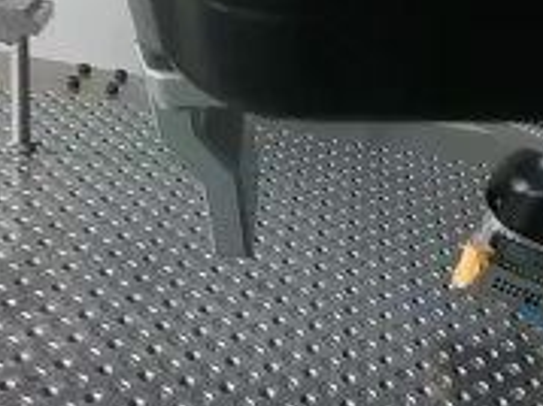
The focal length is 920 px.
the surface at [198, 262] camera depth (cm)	55.0
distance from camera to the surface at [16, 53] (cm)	60.3
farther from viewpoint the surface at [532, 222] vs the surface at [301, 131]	surface at [301, 131]
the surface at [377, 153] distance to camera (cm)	70.9
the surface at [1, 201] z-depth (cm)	58.0
